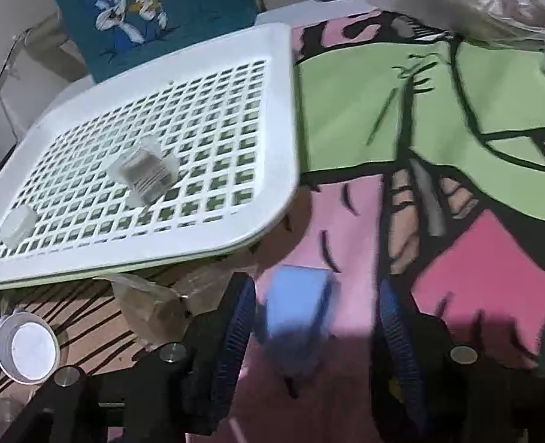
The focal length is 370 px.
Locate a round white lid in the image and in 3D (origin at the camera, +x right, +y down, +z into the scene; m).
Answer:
(18, 223), at (-0.205, 0.007, 0.244)

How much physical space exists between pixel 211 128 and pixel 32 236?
0.17m

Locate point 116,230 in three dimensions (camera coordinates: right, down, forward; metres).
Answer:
(-0.096, 0.007, 0.212)

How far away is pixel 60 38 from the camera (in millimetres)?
516

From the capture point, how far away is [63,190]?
282 millimetres

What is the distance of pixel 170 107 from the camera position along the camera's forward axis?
0.31 m

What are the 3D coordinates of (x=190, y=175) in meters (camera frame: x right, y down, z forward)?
(-0.051, -0.027, 0.223)

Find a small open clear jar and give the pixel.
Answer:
(27, 346)

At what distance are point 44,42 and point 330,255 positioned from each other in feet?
2.16

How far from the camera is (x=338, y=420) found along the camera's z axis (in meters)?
0.12

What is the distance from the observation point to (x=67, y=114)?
0.37 m

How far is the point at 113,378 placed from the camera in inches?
3.08

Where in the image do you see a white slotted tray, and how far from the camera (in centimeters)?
(280,121), 18.7 centimeters

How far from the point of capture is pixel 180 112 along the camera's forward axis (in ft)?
0.95

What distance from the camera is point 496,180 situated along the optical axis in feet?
0.51

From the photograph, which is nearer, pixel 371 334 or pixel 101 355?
pixel 371 334

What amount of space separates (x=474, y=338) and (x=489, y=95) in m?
0.16

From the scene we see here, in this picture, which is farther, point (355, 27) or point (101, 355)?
point (355, 27)

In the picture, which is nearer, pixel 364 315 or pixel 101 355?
pixel 364 315

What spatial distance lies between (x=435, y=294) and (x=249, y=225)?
7.9 cm
